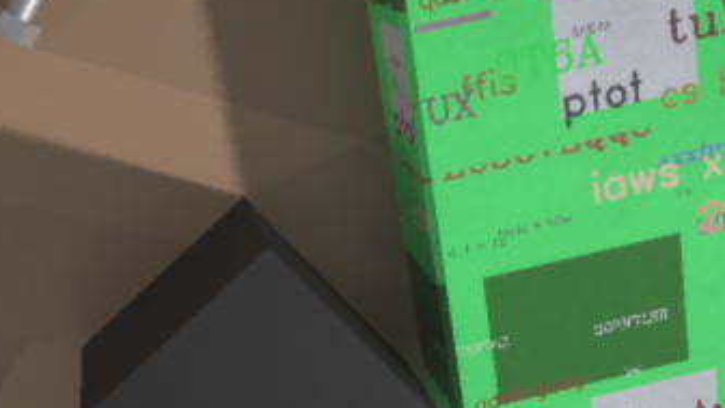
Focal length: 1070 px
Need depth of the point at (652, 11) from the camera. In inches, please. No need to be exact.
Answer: 6 in
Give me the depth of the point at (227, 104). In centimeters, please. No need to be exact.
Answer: 15 cm
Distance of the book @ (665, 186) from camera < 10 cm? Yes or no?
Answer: no
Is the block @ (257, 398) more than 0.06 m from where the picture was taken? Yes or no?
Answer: yes
